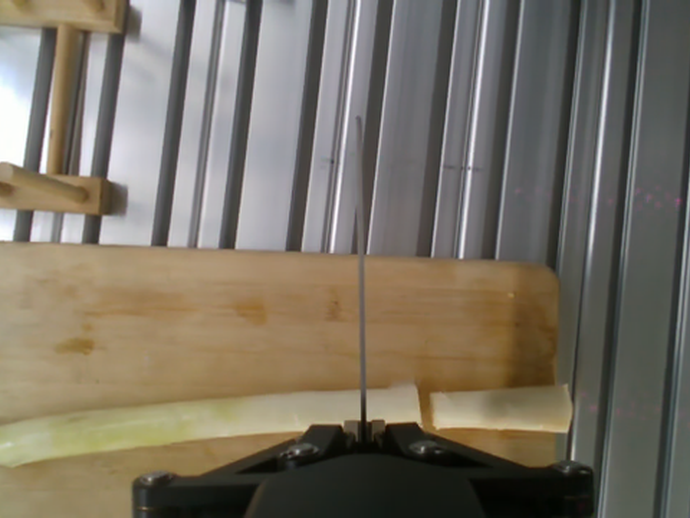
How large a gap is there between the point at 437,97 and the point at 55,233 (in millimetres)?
243

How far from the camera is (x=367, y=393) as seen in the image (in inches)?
14.42

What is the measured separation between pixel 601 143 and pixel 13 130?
1.163 feet

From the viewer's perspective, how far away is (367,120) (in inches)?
15.62

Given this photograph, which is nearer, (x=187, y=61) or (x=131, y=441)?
(x=131, y=441)

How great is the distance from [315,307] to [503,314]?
0.110 m

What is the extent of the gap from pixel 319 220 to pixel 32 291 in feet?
0.542

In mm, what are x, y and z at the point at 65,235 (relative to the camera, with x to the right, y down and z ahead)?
(-164, -14, 393)

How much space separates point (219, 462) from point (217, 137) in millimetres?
189

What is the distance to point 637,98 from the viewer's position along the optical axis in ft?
1.304

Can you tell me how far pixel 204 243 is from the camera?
393mm

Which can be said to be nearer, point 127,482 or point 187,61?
point 127,482

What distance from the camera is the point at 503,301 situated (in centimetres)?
37.5

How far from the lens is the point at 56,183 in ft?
1.153

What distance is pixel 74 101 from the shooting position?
1.301 feet

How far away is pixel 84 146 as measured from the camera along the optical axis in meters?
0.396

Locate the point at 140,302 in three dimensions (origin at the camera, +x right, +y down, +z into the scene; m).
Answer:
(-0.115, 0.025, 0.373)

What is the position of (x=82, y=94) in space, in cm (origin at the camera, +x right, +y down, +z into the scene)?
(-15.6, -9.8, 39.7)

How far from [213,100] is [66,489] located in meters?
0.236

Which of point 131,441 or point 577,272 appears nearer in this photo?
point 131,441

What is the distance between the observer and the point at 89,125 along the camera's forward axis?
15.60 inches
